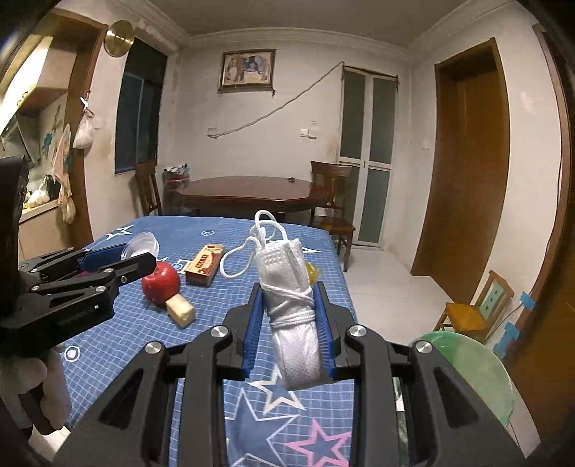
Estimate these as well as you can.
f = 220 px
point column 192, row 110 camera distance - 194.5 centimeters
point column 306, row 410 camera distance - 18.8 centimeters
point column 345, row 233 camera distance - 180.7 centimeters
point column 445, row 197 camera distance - 157.6 centimeters
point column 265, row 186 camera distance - 153.1 centimeters
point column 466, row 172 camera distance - 131.1 centimeters
